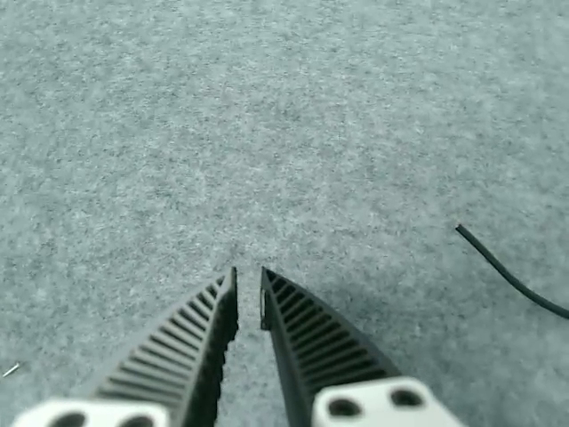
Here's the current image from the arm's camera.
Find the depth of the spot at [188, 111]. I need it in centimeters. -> 25.8 centimeters
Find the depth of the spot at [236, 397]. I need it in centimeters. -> 17.8 centimeters
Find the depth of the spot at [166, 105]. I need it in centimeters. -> 26.0 centimeters
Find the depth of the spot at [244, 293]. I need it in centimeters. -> 20.0 centimeters
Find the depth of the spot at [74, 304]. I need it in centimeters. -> 20.2 centimeters
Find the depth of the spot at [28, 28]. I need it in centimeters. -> 30.1 centimeters
